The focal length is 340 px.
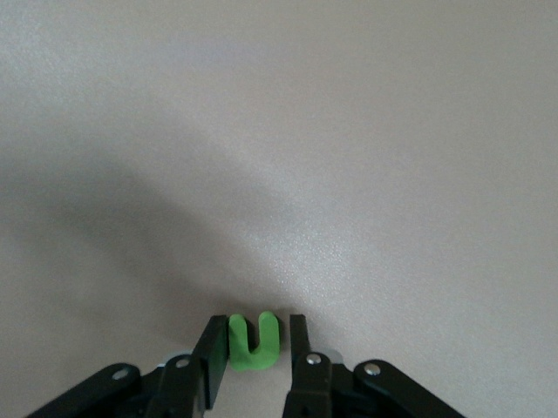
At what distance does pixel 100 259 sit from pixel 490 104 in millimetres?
212

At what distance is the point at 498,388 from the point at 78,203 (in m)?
0.228

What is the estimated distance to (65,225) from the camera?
5.78 inches

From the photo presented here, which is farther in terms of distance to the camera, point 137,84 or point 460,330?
point 460,330

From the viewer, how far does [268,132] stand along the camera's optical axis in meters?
0.162

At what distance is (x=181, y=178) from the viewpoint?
155mm

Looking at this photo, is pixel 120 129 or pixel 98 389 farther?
pixel 120 129

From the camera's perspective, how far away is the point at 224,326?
15.0 centimetres

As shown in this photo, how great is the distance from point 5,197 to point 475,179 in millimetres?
225

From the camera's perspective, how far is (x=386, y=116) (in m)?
0.172

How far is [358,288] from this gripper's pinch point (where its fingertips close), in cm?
5.4

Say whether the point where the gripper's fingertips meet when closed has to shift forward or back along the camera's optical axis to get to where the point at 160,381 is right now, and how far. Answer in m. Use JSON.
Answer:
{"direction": "back", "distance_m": 0.058}

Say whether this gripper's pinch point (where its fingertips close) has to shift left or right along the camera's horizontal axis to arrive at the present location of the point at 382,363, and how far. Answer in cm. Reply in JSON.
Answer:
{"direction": "right", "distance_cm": 4.4}

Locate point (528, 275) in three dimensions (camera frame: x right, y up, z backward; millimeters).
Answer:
(135, -35, -181)

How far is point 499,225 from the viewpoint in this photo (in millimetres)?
180

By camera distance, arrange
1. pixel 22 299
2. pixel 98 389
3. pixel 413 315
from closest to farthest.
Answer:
pixel 98 389, pixel 22 299, pixel 413 315

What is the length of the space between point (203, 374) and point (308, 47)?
15.3 cm

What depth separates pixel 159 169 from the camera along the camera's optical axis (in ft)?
0.505

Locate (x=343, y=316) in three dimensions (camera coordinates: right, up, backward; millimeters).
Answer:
(30, -52, -165)

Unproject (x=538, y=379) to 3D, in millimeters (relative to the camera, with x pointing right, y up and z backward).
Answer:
(138, -91, -180)

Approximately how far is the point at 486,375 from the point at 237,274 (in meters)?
0.141

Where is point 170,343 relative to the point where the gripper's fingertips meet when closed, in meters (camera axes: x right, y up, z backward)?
(-0.039, -0.001, 0.012)

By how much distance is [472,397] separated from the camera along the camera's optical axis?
0.571 ft

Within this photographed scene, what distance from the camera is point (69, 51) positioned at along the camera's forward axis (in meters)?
0.149

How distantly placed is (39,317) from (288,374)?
0.113 meters

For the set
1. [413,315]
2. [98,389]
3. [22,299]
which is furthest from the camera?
[413,315]

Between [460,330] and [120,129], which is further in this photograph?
[460,330]
